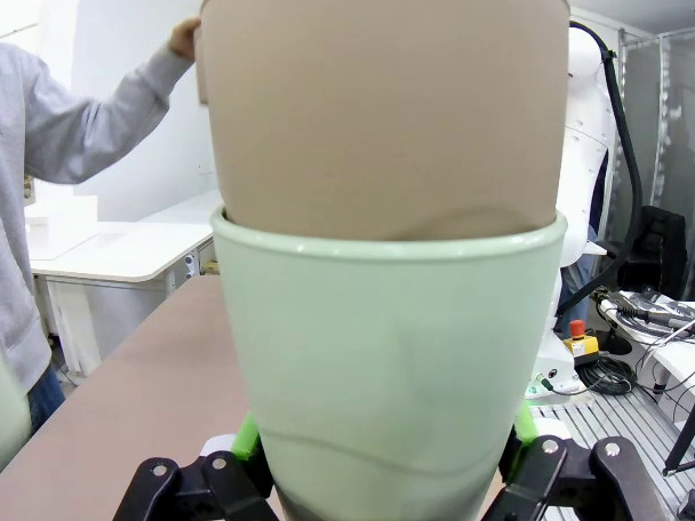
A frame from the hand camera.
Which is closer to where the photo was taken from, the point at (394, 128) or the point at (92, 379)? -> The point at (394, 128)
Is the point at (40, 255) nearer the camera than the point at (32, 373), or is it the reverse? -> The point at (32, 373)
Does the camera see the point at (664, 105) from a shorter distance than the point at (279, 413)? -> No
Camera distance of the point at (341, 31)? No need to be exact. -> 57 millimeters
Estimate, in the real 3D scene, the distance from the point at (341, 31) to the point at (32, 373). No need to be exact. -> 686 millimeters
